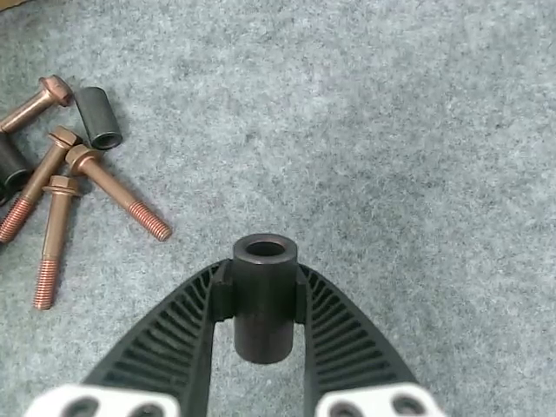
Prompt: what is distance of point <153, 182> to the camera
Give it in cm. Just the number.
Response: 23.6

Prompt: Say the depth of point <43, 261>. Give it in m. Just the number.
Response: 0.219

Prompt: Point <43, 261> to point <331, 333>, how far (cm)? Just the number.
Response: 19.1

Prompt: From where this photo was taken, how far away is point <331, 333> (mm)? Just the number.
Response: 97

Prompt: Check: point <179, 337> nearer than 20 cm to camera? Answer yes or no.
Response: yes

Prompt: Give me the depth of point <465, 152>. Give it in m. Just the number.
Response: 0.231

